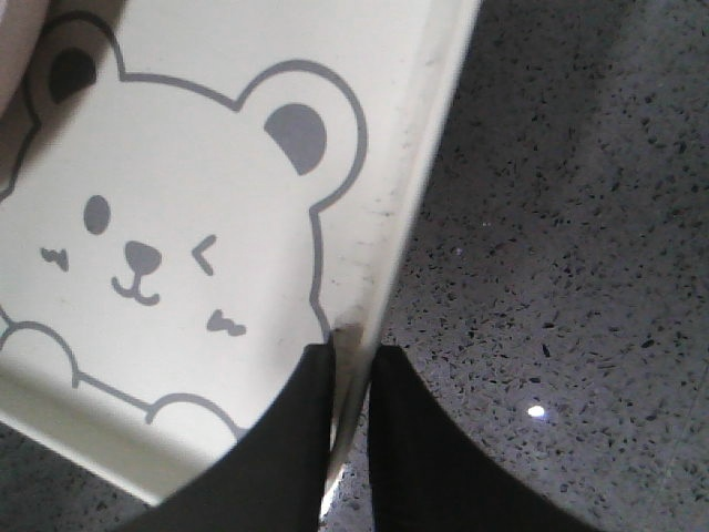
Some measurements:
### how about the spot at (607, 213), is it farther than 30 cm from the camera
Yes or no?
No.

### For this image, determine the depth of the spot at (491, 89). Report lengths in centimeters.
20.5 cm.

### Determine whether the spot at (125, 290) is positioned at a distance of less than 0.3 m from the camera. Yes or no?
Yes.

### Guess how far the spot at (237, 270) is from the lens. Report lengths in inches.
5.5 in.

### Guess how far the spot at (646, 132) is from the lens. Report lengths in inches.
7.5 in.

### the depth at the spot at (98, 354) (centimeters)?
15.4 cm.

